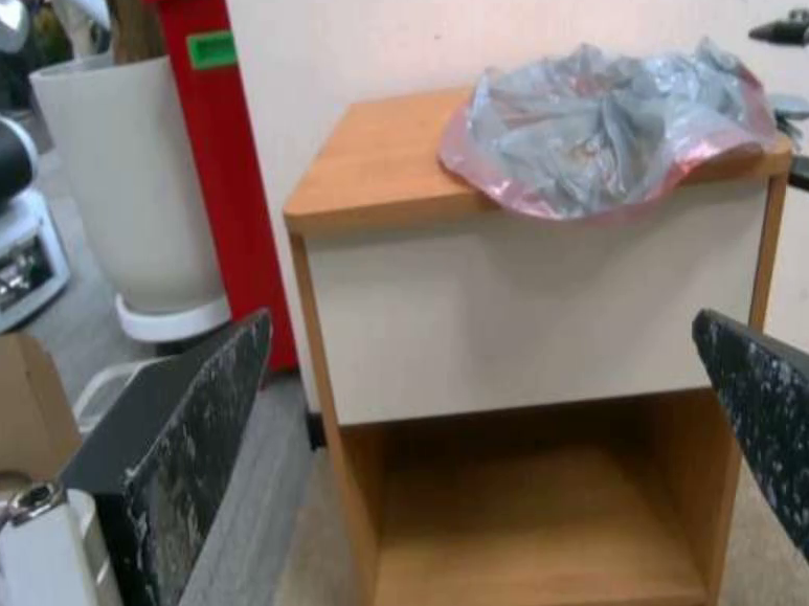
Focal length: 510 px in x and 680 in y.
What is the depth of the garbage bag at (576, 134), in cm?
40.8
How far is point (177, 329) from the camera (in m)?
1.13
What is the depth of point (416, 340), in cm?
43.9
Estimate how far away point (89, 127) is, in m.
0.94
